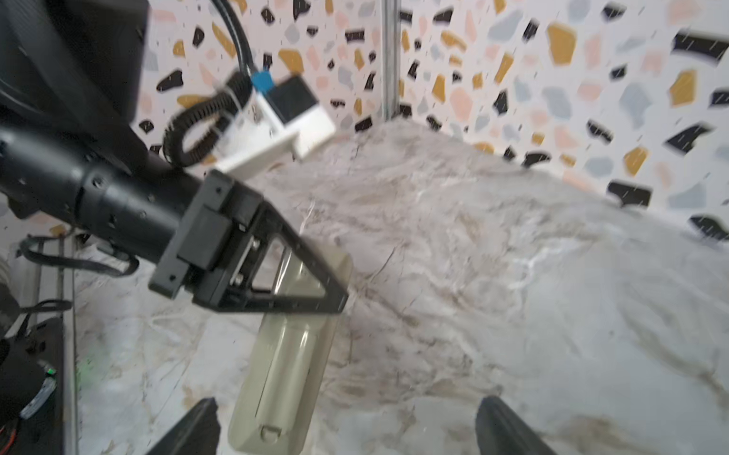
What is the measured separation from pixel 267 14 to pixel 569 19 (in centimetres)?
50.5

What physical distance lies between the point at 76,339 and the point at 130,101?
362mm

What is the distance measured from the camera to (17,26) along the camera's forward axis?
0.12 metres

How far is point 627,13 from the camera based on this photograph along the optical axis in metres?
0.45

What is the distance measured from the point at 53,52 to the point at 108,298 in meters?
0.40

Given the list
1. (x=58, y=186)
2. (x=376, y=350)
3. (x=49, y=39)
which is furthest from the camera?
(x=376, y=350)

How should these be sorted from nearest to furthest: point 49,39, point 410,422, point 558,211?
1. point 49,39
2. point 410,422
3. point 558,211

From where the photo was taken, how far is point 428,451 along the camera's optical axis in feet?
0.90

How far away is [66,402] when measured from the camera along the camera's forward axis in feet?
1.04

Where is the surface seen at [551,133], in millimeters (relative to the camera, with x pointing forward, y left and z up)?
(582, -326, 155)

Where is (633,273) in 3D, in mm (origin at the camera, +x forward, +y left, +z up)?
(411, -329, -53)

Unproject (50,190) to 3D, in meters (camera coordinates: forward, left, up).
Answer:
(0.158, 0.163, 0.018)

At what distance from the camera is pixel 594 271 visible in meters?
0.41

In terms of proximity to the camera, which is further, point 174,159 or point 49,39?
point 174,159

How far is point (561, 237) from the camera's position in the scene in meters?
0.47

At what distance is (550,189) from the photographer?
0.55 metres

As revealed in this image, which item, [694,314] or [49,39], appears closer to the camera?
[49,39]

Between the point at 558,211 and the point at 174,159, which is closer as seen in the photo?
the point at 174,159

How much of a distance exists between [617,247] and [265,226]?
1.548 feet

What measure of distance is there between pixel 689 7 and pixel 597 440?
18.65 inches

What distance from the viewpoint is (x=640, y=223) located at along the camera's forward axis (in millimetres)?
478

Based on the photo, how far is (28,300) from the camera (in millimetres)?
417

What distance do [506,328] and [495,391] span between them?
0.235 ft
